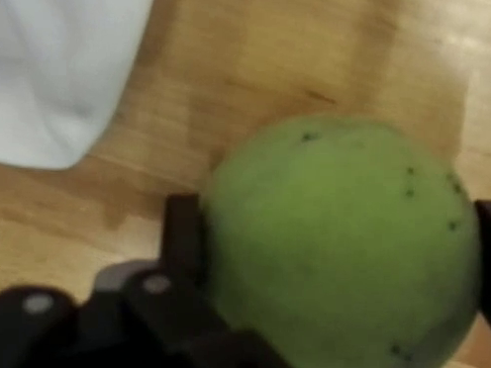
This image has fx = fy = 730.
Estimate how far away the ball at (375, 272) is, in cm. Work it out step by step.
True size ≈ 6.1 cm
Endpoints: (229, 154), (461, 341)
Size in pixels = √((461 - 229)² + (341 - 154)²) = 298 px
Distance = focal length · true size / size in pixels = 730 · 6.1 / 298 = 14.9 cm
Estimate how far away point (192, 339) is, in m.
0.100
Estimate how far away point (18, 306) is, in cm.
11.0
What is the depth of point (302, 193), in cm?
14.2
